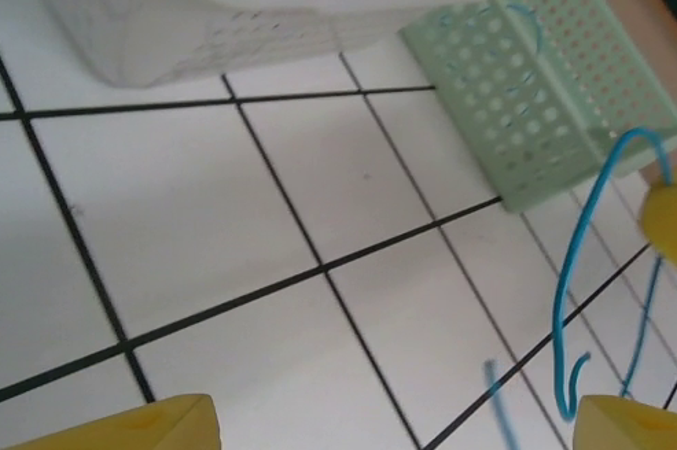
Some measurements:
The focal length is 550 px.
Would going 20 inches forward leave the gripper's fingertips short of the teal basket located at (543, 78)? (Y/N)
Answer:
N.
With the teal basket located at (543, 78) held fixed, is a leftward move what the gripper needs to line up with it? (Y/N)
Answer:
N.
